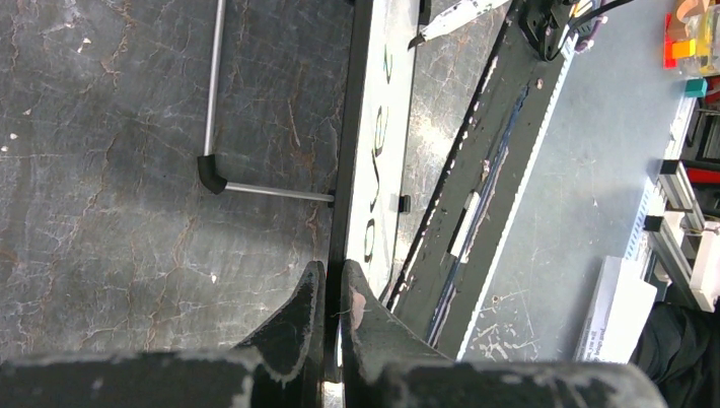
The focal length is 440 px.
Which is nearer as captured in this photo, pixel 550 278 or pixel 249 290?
pixel 249 290

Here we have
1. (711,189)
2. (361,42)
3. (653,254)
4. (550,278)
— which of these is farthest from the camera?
(711,189)

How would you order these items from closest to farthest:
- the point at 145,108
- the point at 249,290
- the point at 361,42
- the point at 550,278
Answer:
the point at 361,42 < the point at 145,108 < the point at 249,290 < the point at 550,278

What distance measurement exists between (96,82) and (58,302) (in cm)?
11.9

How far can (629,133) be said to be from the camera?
0.701 metres

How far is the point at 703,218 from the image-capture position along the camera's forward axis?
934 millimetres

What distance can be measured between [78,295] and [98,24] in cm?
14.5

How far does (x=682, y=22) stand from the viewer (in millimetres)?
769

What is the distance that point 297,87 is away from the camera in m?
0.308

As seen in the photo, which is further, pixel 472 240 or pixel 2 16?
pixel 472 240

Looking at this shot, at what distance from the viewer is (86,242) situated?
230mm

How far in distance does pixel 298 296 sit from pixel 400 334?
3.3 cm

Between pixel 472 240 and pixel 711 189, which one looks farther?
pixel 711 189

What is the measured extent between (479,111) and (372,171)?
0.305 meters

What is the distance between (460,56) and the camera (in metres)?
0.422

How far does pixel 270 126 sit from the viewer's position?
0.296 meters

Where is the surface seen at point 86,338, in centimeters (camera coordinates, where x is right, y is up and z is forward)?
(-15.2, -7.4, 23.2)

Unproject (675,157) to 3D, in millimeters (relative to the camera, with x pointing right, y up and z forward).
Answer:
(602, 88, 862)

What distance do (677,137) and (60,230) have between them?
1.006 meters

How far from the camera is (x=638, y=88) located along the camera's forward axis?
27.95 inches

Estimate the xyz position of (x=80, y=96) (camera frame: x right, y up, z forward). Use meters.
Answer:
(-0.146, 0.056, 0.223)

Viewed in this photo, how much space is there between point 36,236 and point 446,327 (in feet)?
1.157

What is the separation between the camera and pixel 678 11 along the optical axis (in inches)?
30.28
